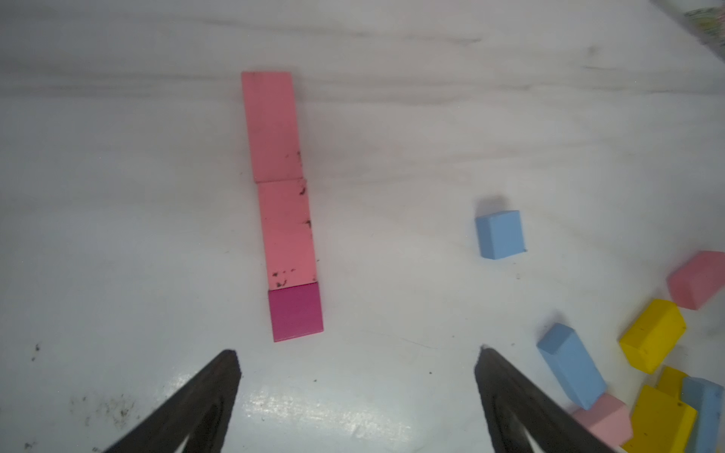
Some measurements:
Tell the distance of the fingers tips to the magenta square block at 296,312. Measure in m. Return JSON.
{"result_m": 0.069}
